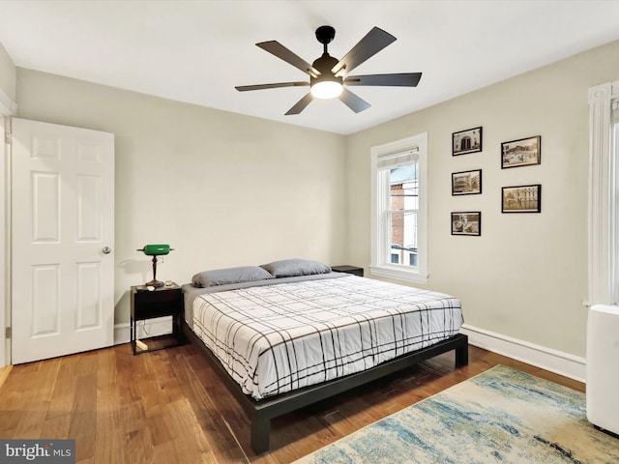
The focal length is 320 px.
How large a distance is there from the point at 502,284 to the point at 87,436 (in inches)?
139

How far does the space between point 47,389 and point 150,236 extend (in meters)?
1.61

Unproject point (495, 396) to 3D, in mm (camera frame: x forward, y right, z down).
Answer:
(2334, 1362, 1207)

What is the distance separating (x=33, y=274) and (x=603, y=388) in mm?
4360

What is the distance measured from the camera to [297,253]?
4629 mm

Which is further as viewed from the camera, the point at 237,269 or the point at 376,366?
the point at 237,269

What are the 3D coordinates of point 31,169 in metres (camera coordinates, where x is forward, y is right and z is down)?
(2.84, -2.47, -0.55)

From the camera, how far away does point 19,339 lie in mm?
2811

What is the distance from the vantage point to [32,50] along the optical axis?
2627 mm

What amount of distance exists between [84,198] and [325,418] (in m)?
2.91

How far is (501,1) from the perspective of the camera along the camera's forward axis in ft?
6.69

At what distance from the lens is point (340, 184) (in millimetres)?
5109

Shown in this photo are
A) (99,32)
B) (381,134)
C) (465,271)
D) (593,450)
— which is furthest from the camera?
(381,134)

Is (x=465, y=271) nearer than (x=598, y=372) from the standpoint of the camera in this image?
No

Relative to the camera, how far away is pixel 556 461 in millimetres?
1697

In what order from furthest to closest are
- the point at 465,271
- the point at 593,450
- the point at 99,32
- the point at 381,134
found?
the point at 381,134 > the point at 465,271 > the point at 99,32 > the point at 593,450

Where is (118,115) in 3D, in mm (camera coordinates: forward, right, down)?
(3346, -2003, -1222)

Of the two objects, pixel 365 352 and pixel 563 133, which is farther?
pixel 563 133

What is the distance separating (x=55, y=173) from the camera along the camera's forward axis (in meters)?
2.94

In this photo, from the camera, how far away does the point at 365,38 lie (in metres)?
1.82

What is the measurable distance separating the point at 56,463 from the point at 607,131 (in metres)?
4.21

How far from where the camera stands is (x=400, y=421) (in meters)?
2.04

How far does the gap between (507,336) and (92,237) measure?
4.16 m
